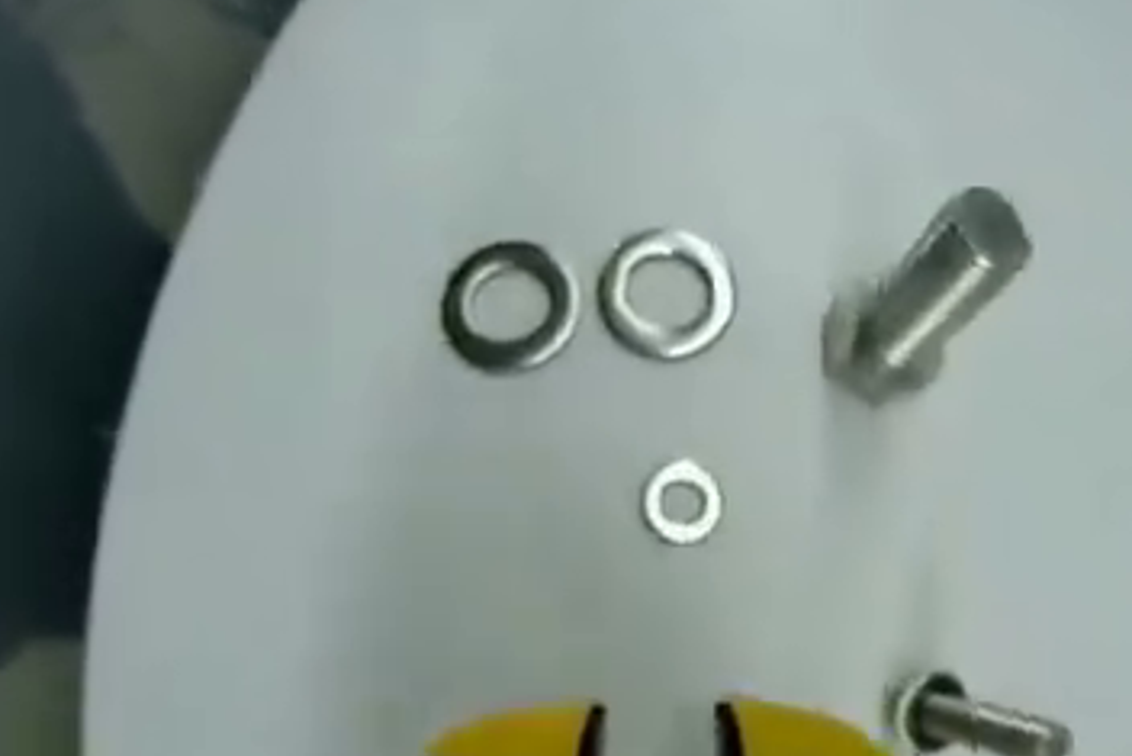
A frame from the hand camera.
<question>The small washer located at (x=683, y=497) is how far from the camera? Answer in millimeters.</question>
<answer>159 millimeters</answer>
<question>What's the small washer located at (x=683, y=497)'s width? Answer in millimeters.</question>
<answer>19 millimeters</answer>
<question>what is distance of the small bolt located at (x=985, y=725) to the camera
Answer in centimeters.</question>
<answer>10.7 centimeters</answer>
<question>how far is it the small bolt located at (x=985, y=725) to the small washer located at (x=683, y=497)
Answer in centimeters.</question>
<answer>8.6 centimeters</answer>
